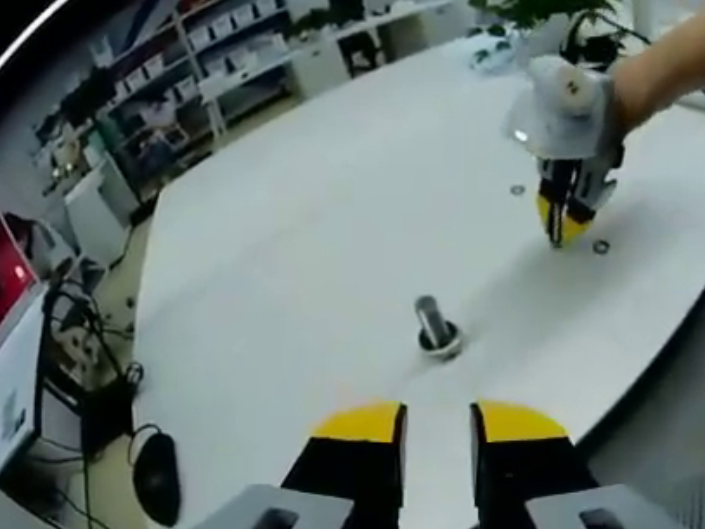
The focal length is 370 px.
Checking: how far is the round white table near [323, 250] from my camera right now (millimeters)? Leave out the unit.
513
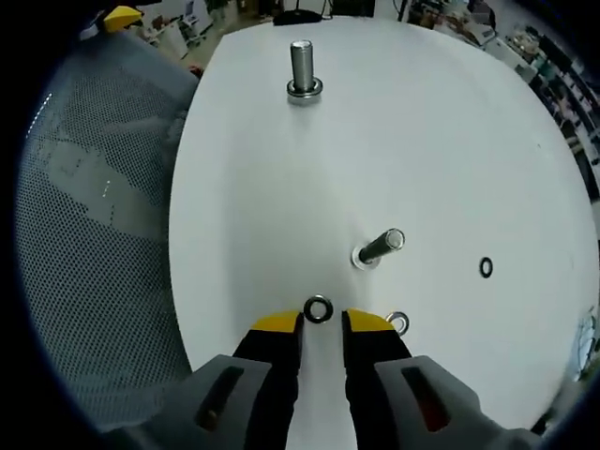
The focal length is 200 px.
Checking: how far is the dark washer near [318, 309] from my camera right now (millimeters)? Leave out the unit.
128
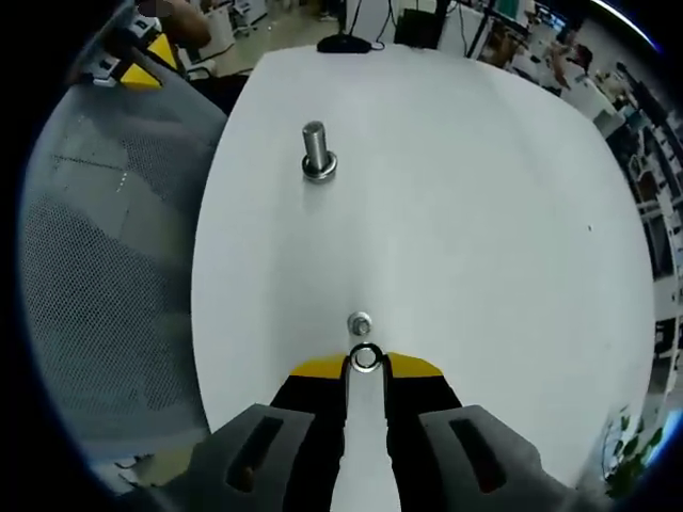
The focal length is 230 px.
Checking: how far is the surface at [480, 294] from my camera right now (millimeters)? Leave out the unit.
206
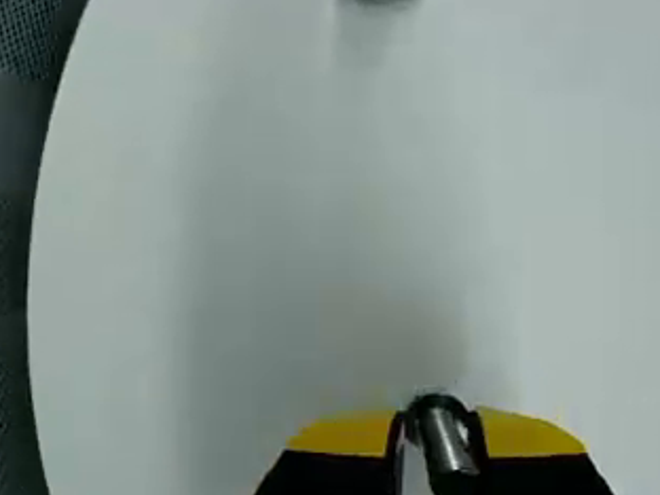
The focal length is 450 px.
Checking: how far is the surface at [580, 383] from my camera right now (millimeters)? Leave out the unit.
129
